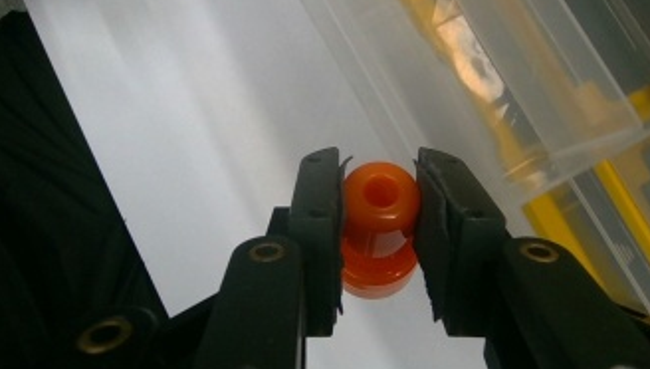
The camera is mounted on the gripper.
Question: In this photo, does the surface at (222, 231) lie less than 80 centimetres from the point the shot was taken from? Answer yes or no.
Answer: yes

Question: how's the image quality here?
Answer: it's a bit soft and grainy, with fairly dim lighting.

Question: How far away from the viewer does the surface at (460, 187) sit?
Answer: 8.7 centimetres

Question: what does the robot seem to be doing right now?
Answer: it seems to be holding a small plastic piece between its gripper fingers.

Question: How far is the orange spool near (379, 227) from me, looking through this camera?
Answer: 9.6 centimetres

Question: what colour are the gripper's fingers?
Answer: the gripper's fingers are black.

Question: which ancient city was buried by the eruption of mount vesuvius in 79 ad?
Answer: pompeii

